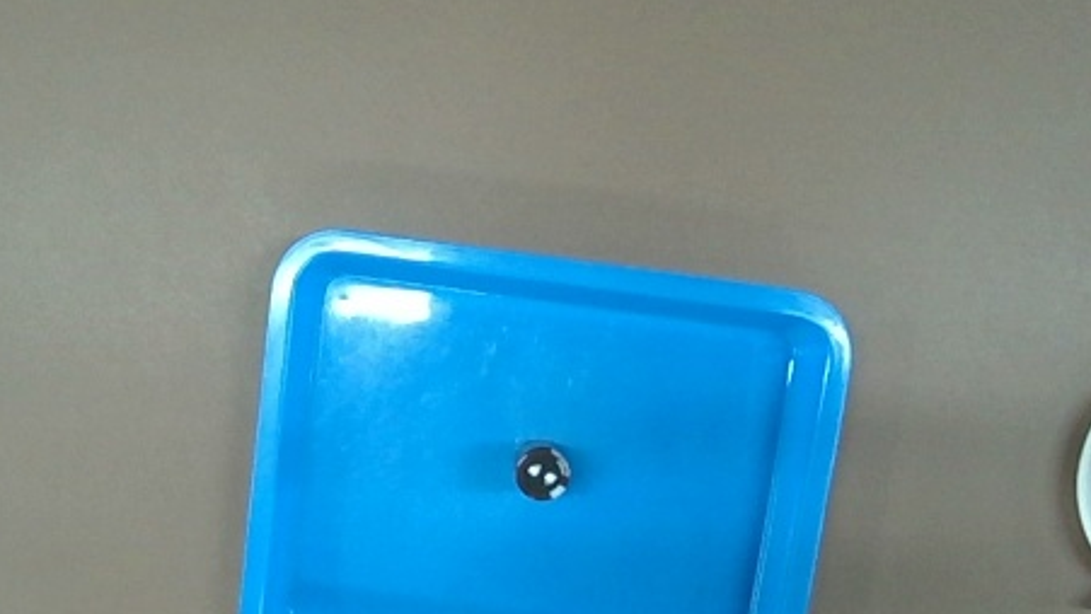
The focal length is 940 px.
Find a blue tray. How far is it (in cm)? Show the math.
Location: (647, 595)
Edge pixels: (257, 444), (820, 518)
Apparent size = sqrt((820 - 257)**2 + (518 - 444)**2) = 568 px
Actual size ~ 33.3 cm
Distance from the camera = focal length * actual size / apparent size = 940 * 33.3 / 568 = 55.1 cm
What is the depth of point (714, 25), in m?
0.544
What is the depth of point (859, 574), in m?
0.583
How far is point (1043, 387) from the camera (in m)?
0.567
